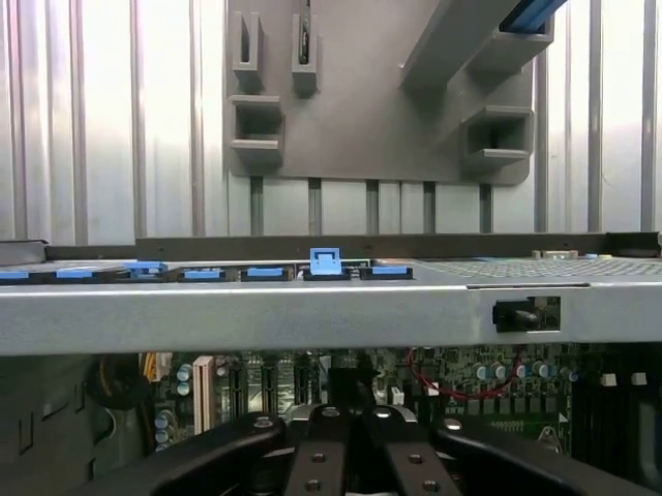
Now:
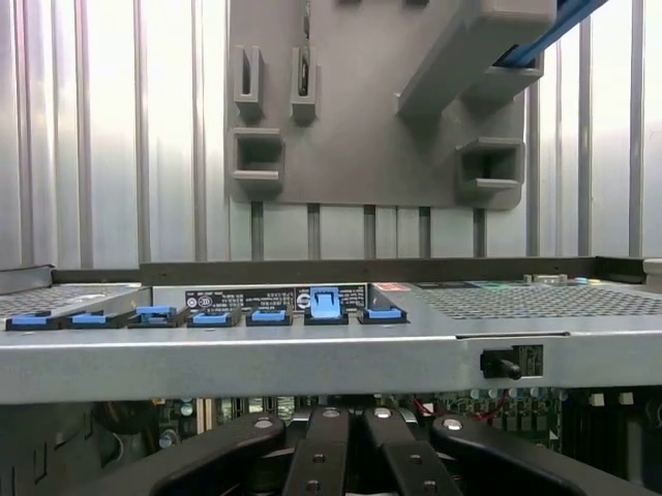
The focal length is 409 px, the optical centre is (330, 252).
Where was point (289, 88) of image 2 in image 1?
[289, 57]
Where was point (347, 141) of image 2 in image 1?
[349, 114]
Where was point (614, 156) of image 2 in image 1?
[626, 131]
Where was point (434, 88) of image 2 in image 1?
[440, 54]
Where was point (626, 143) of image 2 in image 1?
[637, 119]
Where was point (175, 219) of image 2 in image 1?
[172, 195]
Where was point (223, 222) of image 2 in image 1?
[222, 198]
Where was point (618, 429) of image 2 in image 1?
[629, 412]
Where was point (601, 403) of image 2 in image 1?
[613, 383]
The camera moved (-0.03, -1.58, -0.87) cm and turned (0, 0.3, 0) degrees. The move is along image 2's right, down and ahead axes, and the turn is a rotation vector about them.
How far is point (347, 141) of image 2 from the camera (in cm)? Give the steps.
Same point in image 1: (349, 114)
Lens distortion: small
Corrected for the turn = (349, 114) rotated by (0, -0.3, 0) degrees = (347, 114)
Disparity in y = 114 − 141 = -27 px
Pixels from centre = 114 − 252 = -138 px
Depth = (focal length × move down − pixels from centre × move ahead) ÷ disparity = (409 × (-1.58) − (-138) × (-0.87)) ÷ (-27) = (-646.22 − 120.06) ÷ (-27) = -766.28 ÷ (-27) = 28.4 cm
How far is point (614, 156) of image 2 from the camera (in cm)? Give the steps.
Same point in image 1: (626, 131)
Lens distortion: small
Corrected for the turn = (626, 131) rotated by (0, -0.3, 0) degrees = (623, 131)
Disparity in y = 131 − 156 = -25 px
Pixels from centre = 131 − 252 = -121 px
Depth = (focal length × move down − pixels from centre × move ahead) ÷ disparity = (409 × (-1.58) − (-121) × (-0.87)) ÷ (-25) = (-646.22 − 105.27) ÷ (-25) = -751.49 ÷ (-25) = 30.1 cm
